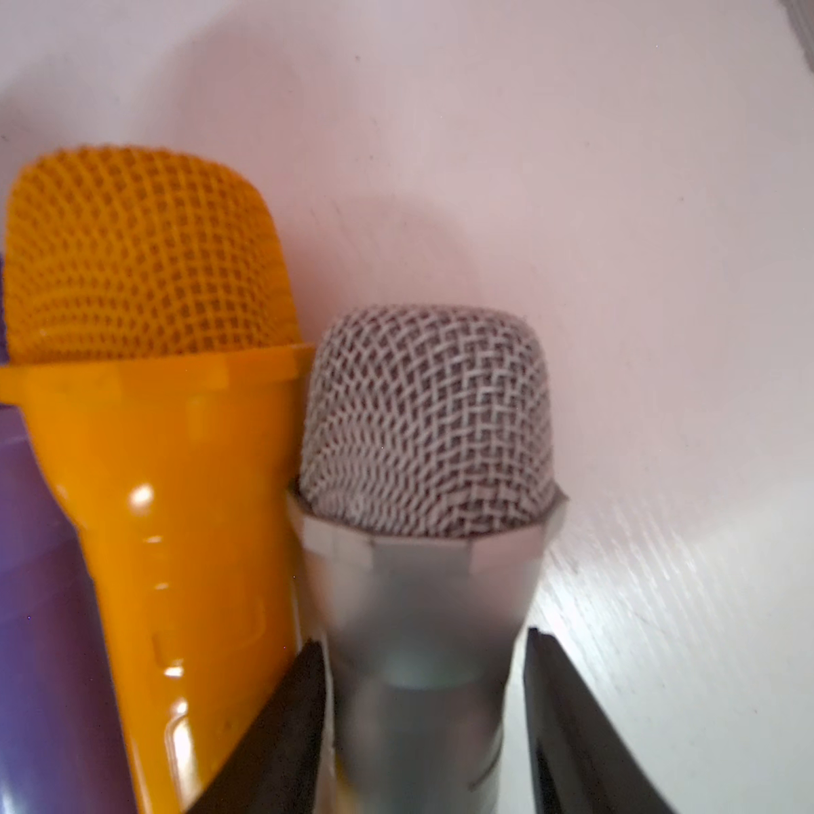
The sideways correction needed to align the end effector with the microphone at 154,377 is 3.7 centimeters left.
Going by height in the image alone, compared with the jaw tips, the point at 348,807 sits lower.
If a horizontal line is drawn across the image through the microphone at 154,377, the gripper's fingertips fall below it.
